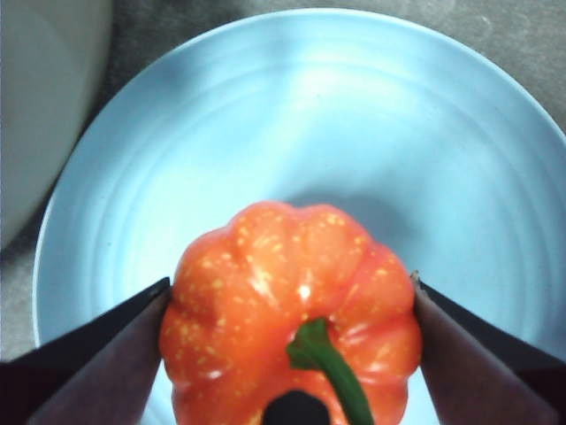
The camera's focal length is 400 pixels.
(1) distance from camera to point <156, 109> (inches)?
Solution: 6.1 inches
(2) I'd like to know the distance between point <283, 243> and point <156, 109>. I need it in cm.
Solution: 8.4 centimeters
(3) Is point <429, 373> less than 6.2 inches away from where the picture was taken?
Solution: Yes
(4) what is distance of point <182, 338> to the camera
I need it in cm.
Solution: 10.3 centimeters
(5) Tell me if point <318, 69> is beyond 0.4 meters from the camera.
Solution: No
